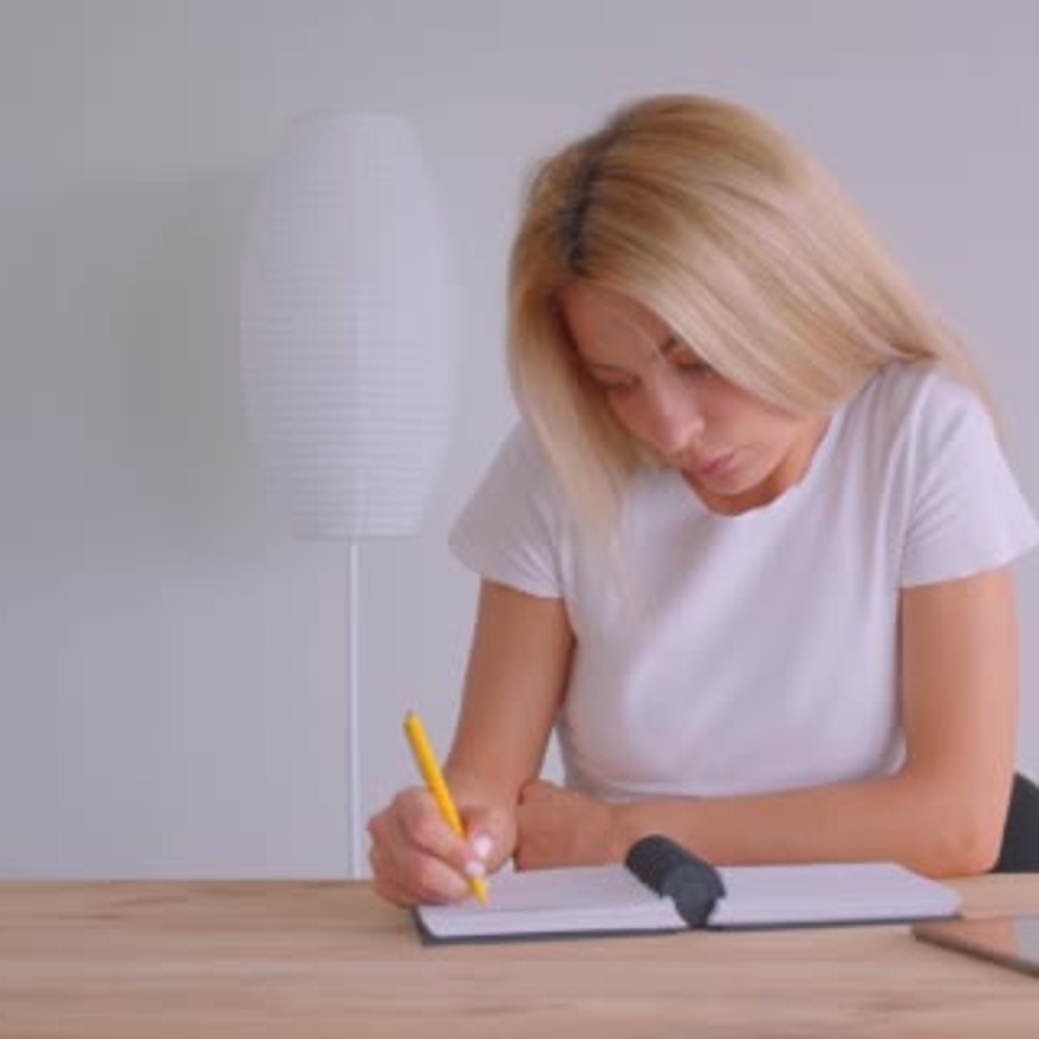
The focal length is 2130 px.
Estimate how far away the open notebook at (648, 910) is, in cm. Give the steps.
Opposite edges: (414, 910), (950, 886)
Physical span ~ 34.0 cm
Span in the image = sqrt((950 - 414)**2 + (910 - 886)**2) = 537 px
Distance = focal length * physical span / span in the image = 2130 * 34.0 / 537 = 134.9 cm
